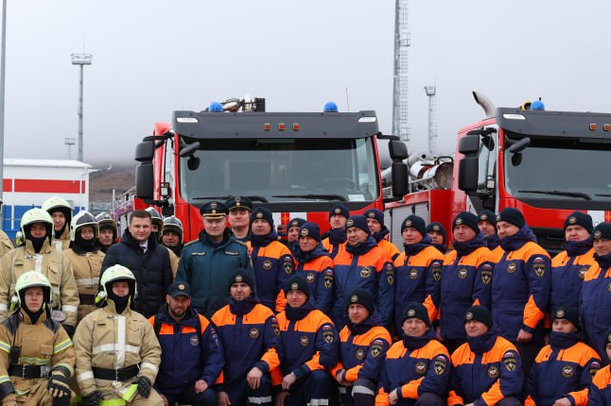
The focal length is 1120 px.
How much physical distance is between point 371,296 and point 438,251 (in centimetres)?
82

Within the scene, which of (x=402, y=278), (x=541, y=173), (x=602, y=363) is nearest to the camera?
(x=602, y=363)

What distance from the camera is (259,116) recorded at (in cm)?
1186

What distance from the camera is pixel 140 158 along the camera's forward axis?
11.6 metres

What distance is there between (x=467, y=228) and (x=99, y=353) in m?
3.07

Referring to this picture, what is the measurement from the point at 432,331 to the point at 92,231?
3222mm

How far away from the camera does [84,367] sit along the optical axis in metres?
8.69

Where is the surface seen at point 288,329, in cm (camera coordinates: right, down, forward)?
(-14, 103, 918)

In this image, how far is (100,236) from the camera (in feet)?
33.3

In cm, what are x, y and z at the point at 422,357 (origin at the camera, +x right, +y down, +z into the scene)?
(87, 115, 841)

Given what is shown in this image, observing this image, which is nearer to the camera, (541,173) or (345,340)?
(345,340)

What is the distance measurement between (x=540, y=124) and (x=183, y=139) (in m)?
3.65

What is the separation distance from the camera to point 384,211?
12907 mm

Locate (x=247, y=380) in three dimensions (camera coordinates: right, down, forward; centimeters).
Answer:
(-47, 144, 903)

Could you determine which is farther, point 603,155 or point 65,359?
point 603,155

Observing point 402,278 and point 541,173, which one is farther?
point 541,173

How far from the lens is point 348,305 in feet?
29.9

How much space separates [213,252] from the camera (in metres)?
9.62

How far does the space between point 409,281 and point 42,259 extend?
3061 mm

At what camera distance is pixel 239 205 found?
10.2 meters

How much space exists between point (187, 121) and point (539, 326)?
15.3ft

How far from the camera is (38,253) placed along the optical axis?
30.7 ft

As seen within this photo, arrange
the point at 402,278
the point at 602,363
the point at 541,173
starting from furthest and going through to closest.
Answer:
the point at 541,173, the point at 402,278, the point at 602,363
